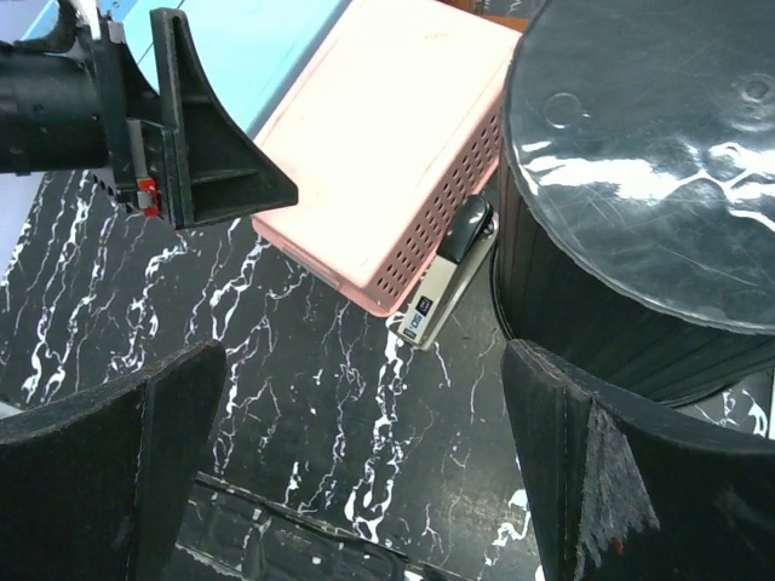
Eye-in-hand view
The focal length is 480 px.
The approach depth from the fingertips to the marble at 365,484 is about 66 mm.
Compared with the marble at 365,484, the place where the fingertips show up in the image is higher.
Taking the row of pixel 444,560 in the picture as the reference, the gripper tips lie above it.
